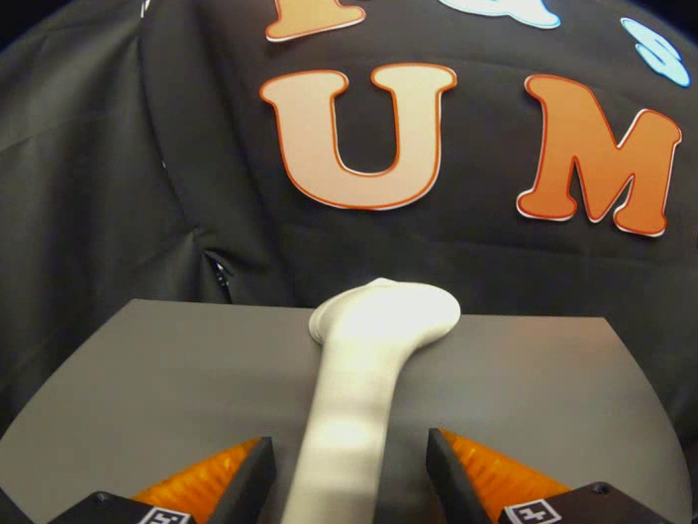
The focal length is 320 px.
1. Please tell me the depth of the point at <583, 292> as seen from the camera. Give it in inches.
I'd say 21.9 inches.
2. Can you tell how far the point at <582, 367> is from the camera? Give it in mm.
164 millimetres, roughly.
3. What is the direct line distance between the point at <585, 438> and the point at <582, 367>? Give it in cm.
Straight line: 6.6 centimetres.
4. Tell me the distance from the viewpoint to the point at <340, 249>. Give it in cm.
62.4 centimetres or so.
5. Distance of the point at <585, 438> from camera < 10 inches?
Yes.
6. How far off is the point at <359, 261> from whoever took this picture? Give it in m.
Looks like 0.630 metres.
